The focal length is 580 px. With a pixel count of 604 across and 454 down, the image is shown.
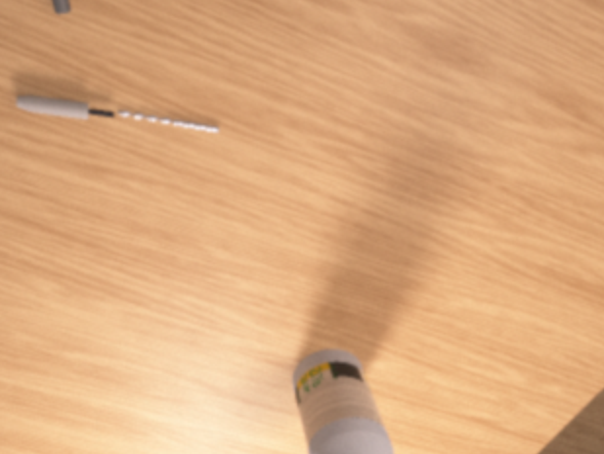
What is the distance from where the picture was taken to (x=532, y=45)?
0.362 m

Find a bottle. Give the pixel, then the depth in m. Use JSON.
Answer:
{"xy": [345, 433], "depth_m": 0.355}

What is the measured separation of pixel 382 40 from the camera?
1.134 ft

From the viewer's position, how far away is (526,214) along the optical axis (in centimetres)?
40.9

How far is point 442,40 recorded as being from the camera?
35.2cm

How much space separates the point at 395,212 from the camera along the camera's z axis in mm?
392

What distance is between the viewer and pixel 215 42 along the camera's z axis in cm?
32.9

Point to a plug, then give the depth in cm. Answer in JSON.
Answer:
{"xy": [59, 106], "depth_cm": 31.8}

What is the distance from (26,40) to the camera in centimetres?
31.0

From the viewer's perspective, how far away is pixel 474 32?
35.3 cm

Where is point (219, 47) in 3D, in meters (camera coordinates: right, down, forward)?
(-0.047, -0.092, 0.331)
